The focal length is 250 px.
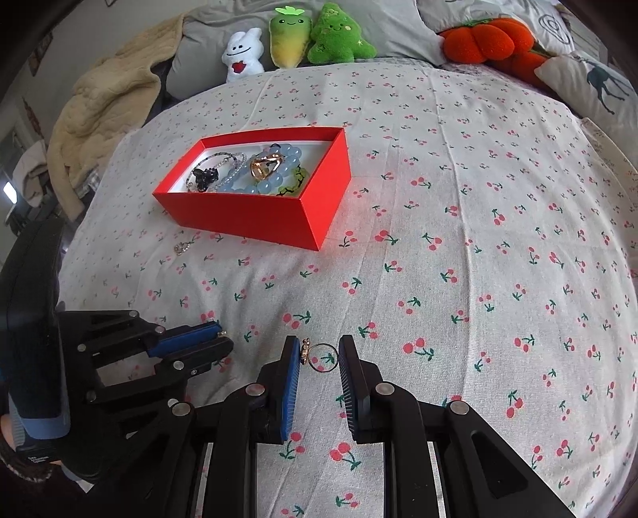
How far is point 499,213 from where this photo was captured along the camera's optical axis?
169 millimetres

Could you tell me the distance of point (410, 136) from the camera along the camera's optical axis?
0.798 feet

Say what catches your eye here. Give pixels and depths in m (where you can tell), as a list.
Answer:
- beige blanket (107, 99)
- orange plush (490, 40)
- red box (255, 215): 0.173 m
- deer-print pillow (594, 83)
- thin gold ring (322, 357)

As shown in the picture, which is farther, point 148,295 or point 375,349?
point 148,295

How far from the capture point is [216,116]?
357 millimetres

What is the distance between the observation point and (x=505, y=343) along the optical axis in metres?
0.121

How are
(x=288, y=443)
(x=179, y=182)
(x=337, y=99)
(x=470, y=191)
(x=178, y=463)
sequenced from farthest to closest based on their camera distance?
(x=337, y=99), (x=179, y=182), (x=470, y=191), (x=288, y=443), (x=178, y=463)

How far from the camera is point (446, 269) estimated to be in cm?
15.4

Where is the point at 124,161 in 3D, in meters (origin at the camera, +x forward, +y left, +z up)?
(0.464, 0.551, 0.336)

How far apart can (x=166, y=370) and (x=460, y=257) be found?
0.209 metres

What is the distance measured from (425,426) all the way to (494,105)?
1.408 feet

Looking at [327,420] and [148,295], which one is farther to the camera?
[148,295]

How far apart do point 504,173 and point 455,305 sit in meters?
0.178

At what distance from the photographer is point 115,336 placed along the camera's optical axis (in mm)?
117

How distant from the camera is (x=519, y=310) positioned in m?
0.128

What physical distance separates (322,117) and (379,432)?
34.6cm

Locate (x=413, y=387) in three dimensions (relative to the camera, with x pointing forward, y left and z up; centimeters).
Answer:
(12.5, -5.3, -6.2)

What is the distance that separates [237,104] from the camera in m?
0.352
